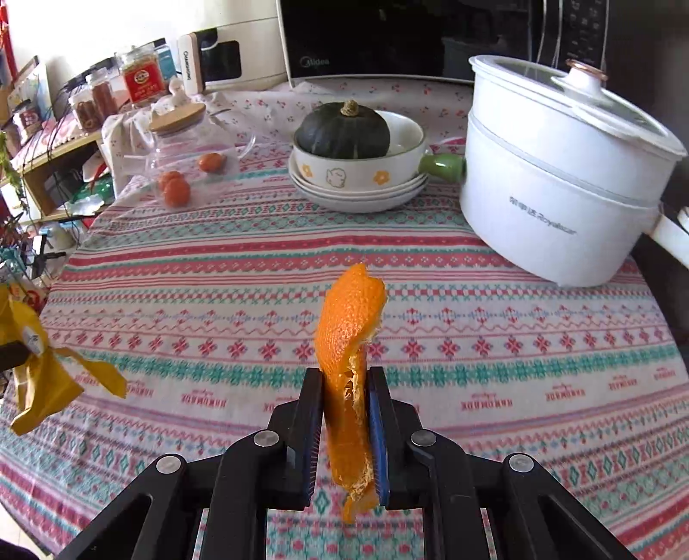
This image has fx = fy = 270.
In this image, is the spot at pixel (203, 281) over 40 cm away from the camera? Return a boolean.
false

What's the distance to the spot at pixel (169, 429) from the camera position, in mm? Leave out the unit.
190

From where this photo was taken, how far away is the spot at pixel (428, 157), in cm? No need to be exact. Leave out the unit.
30

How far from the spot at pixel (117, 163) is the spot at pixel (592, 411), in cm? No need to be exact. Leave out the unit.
85

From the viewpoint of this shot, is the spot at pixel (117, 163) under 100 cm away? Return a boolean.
true

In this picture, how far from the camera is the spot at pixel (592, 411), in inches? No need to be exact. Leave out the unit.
7

